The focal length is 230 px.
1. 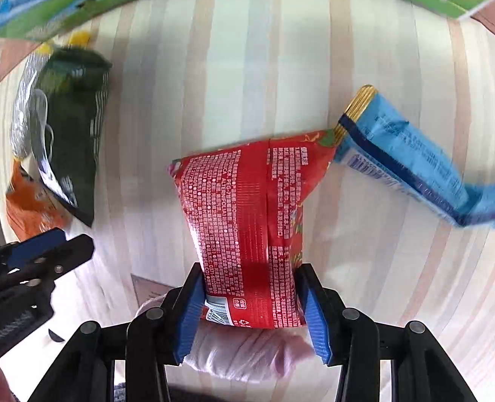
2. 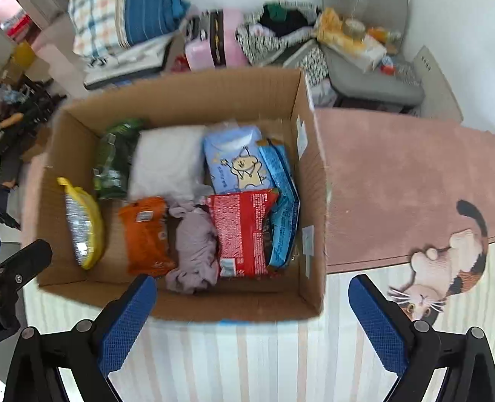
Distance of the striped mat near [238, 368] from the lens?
about 10.1 in
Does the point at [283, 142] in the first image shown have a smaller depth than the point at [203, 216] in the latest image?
yes
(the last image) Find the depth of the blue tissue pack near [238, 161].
about 10.5 in
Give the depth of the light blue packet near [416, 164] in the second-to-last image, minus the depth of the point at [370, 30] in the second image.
-20.4 in
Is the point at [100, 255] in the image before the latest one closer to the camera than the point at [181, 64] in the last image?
yes
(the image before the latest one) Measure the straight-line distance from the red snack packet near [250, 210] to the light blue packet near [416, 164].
about 3.9 in
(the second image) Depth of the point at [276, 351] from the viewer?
about 10.3 in
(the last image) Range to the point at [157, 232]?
about 10.3 in
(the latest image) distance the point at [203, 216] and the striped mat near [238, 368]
about 8.4 in
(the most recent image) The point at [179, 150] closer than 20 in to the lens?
yes
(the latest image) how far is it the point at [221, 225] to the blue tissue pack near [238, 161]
about 3.1 in
